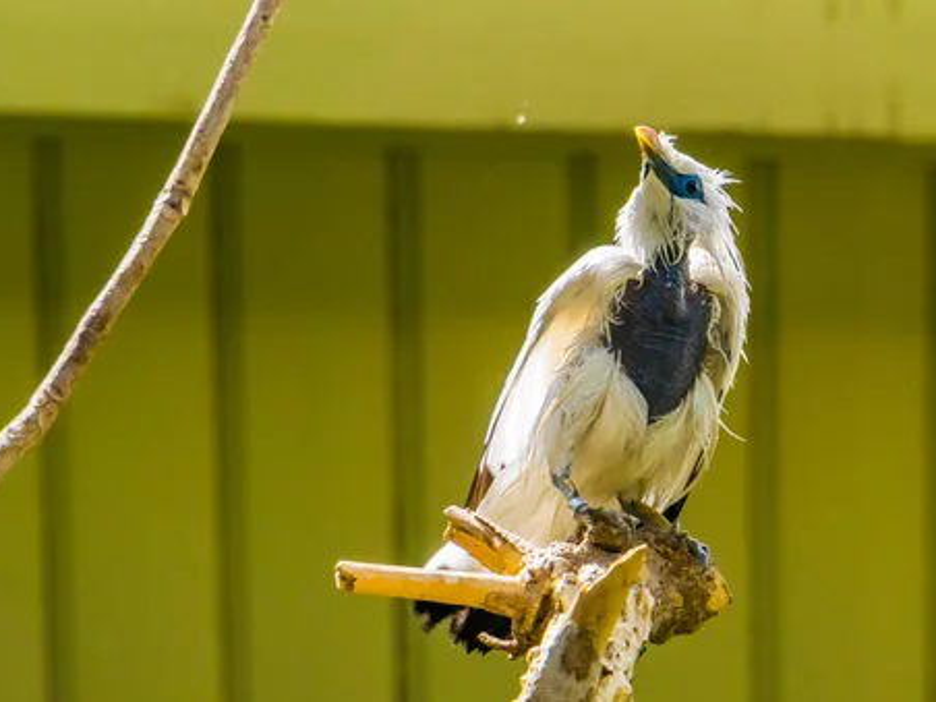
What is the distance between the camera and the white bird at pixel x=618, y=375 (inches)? about 35.8 in
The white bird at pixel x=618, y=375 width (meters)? about 0.091 m
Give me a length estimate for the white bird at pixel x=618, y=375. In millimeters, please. about 230 mm
